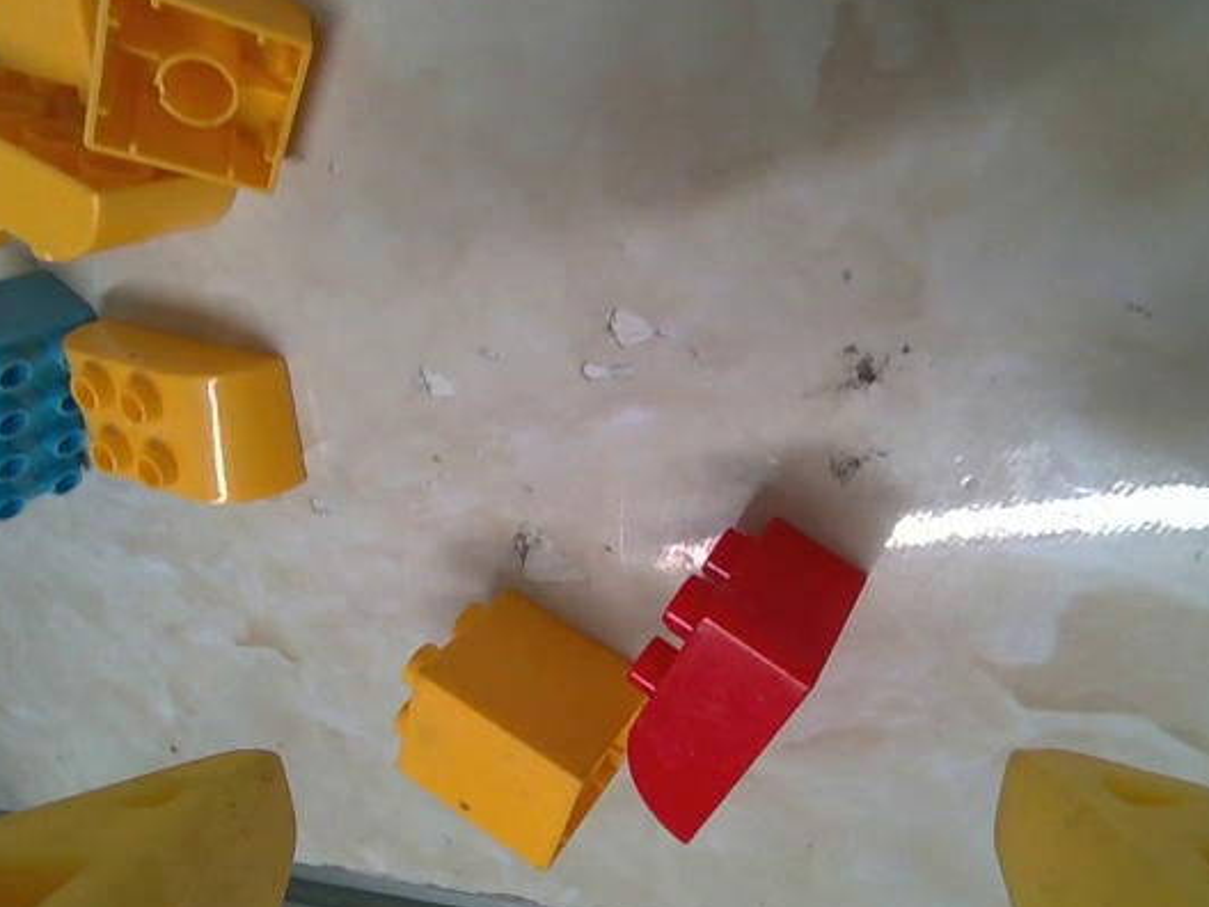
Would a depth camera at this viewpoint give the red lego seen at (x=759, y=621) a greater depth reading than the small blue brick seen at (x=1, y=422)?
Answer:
no
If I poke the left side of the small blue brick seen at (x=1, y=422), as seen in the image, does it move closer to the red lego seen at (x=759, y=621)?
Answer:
yes
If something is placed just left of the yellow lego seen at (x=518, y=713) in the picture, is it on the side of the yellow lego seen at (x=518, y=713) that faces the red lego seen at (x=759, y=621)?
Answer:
no
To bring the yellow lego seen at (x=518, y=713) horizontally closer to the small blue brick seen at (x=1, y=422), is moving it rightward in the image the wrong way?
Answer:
yes
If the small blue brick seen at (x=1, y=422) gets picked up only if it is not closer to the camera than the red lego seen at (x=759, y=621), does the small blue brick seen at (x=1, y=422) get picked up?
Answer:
yes
